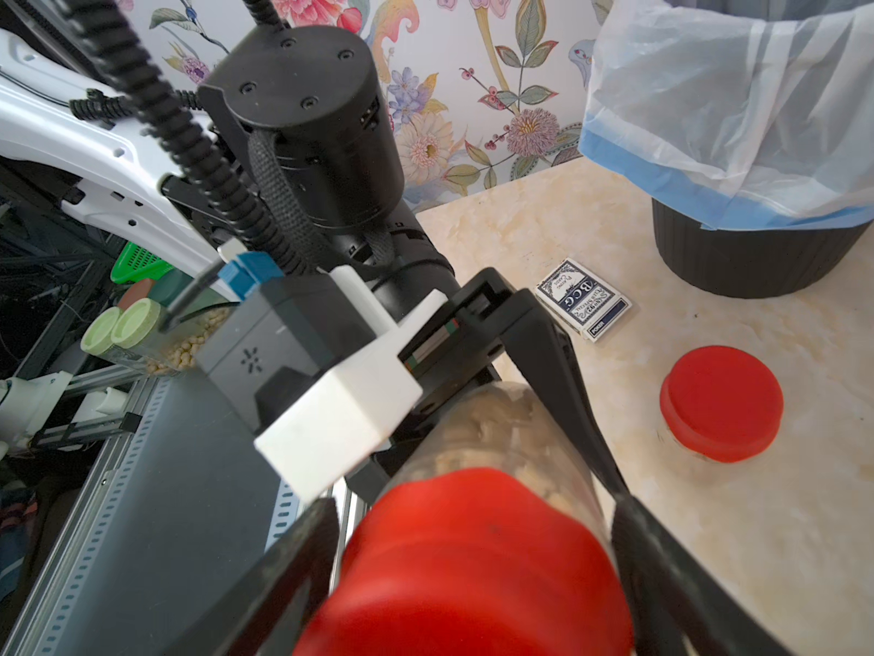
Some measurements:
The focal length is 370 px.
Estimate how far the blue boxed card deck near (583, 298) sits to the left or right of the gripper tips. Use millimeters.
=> Right 133 millimeters
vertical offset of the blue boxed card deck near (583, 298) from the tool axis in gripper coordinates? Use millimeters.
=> Down 97 millimeters
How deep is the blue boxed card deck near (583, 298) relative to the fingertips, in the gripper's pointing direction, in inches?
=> 13.8 inches
